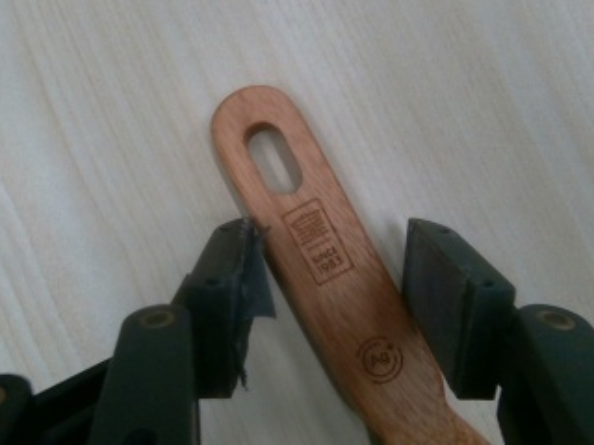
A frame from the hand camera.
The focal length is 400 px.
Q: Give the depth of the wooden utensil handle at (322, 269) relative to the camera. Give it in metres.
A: about 0.108m
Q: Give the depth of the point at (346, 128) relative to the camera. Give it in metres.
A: about 0.115m
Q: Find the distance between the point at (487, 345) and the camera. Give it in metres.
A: about 0.070m
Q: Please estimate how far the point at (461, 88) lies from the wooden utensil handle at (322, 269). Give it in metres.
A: about 0.067m
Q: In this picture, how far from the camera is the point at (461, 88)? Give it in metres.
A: about 0.117m
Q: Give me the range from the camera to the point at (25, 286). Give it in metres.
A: about 0.110m
